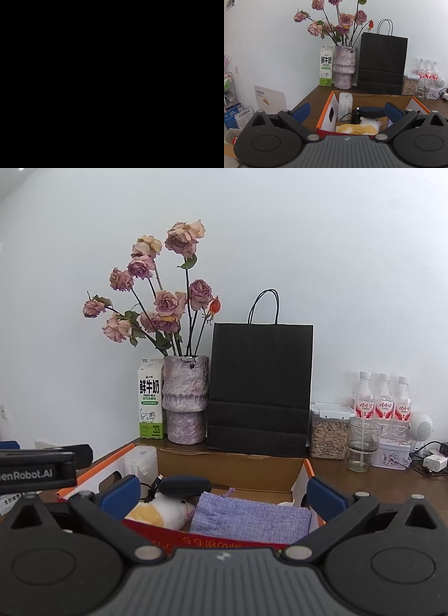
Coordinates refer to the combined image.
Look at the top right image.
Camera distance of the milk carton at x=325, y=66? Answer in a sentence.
The milk carton at x=325, y=66 appears at a camera distance of 664 mm.
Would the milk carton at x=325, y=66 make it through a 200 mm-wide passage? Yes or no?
Yes
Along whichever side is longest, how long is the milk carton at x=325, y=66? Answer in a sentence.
The true length of the milk carton at x=325, y=66, not its pixel size, is 234 mm.
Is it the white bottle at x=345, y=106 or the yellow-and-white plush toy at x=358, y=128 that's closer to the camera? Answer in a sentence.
Comparing the white bottle at x=345, y=106 with the yellow-and-white plush toy at x=358, y=128, the nearer to the camera is the yellow-and-white plush toy.
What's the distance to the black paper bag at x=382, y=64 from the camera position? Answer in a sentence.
The depth of the black paper bag at x=382, y=64 is 611 mm.
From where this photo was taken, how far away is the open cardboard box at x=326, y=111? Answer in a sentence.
The distance from the camera to the open cardboard box at x=326, y=111 comes out to 297 mm.
